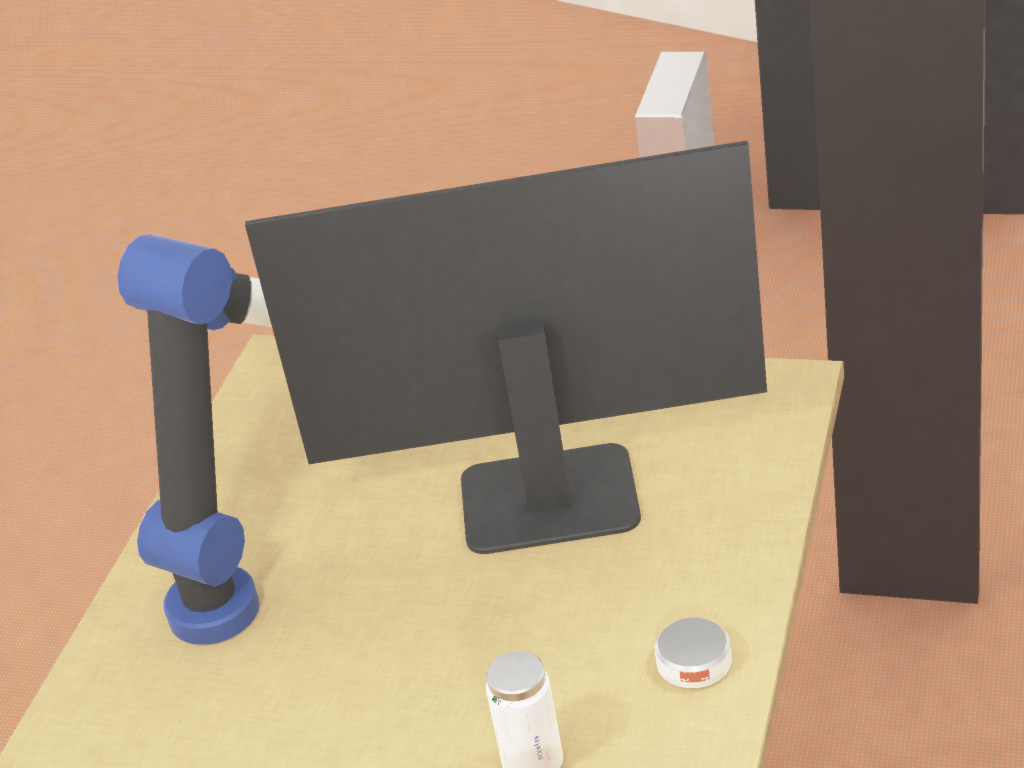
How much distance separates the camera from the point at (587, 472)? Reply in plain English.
The camera's distance to the point at (587, 472) comes out to 244 cm.
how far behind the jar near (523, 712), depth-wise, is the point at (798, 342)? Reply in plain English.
Measured from the camera, the point at (798, 342) sits behind the jar near (523, 712) by 219 cm.
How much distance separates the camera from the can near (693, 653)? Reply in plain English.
The distance from the camera to the can near (693, 653) is 212 cm.
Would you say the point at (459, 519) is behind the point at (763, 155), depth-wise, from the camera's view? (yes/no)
No.
